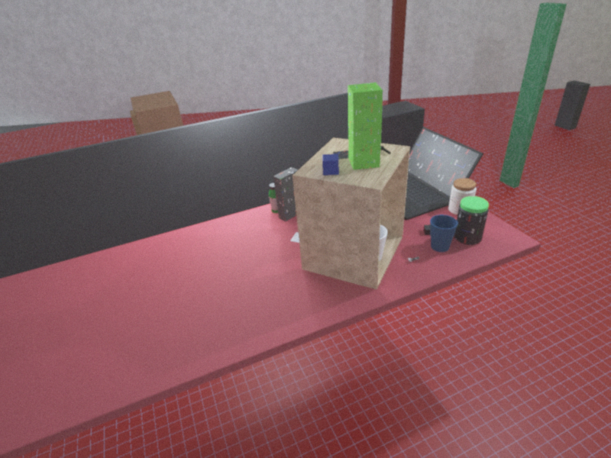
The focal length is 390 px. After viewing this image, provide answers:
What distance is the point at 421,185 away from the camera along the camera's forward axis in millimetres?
1582

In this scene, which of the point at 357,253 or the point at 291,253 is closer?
the point at 357,253

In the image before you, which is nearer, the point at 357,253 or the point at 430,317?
the point at 357,253

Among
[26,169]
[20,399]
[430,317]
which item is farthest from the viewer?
[430,317]

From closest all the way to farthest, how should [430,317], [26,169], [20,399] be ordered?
[20,399] < [26,169] < [430,317]

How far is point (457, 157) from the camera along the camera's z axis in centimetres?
148.9

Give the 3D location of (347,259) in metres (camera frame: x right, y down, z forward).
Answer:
(0.118, 0.086, 1.121)

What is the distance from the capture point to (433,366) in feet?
5.49

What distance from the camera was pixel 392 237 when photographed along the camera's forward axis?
1321 mm

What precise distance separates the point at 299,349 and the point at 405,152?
1073 millimetres

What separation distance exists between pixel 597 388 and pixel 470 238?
907 millimetres

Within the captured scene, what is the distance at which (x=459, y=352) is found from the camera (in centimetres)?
172.5

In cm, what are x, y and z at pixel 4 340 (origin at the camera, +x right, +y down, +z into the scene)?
(-81.7, 30.4, 107.4)

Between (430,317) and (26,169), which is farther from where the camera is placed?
(430,317)

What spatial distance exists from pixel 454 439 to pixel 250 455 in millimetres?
738

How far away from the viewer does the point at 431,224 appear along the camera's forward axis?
121.8cm

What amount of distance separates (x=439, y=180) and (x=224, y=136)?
0.92 m

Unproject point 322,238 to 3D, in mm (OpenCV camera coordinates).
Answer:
(49, 27, 1121)

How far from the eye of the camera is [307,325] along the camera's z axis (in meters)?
1.04

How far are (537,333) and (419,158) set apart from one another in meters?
0.96

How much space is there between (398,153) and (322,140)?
0.86m

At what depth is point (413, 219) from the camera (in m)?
1.41

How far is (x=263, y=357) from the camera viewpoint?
990mm
